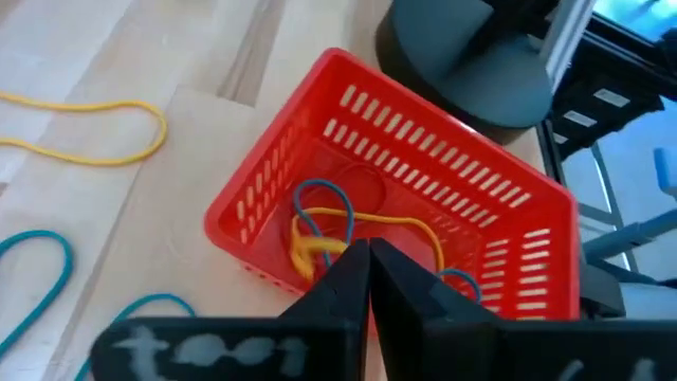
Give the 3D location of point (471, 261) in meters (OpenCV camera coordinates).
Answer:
(0.079, 0.041, 0.207)

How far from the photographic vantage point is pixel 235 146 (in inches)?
7.53

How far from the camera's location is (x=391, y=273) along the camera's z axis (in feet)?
0.26

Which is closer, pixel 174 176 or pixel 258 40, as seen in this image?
pixel 174 176

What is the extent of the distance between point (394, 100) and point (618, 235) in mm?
824

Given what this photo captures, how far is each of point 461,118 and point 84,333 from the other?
0.776 ft

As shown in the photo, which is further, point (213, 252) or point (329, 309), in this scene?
point (213, 252)

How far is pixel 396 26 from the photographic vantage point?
250mm

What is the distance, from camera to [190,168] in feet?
0.58

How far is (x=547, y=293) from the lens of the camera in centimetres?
16.1

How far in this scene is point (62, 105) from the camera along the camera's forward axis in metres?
0.17

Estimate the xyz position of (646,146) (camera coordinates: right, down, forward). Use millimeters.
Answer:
(1926, -300, 2133)

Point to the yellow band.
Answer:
[308, 254]

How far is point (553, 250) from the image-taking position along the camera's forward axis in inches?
6.76

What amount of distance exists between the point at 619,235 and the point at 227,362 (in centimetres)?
93.8

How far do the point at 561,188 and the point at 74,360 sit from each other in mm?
232

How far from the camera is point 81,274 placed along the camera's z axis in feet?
0.46

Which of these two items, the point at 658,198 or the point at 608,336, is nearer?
the point at 608,336
